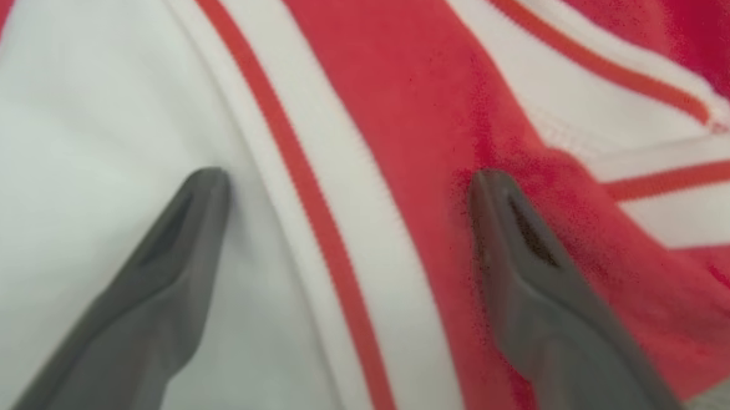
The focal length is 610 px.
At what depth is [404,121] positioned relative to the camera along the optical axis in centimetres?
10.2

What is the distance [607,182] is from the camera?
0.103 m

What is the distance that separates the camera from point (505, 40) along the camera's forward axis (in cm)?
11.1

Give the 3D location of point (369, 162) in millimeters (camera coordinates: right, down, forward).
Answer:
(1, -7, 99)

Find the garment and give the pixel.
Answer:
(406, 39)

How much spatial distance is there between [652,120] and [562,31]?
22 millimetres

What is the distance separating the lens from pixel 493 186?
0.310ft

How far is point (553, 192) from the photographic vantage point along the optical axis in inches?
3.97

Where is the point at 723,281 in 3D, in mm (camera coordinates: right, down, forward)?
(54, 11, 94)

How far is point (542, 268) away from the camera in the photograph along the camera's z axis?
8.2 centimetres

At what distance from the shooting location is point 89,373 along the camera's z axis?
0.067 meters

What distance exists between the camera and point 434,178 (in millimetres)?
101
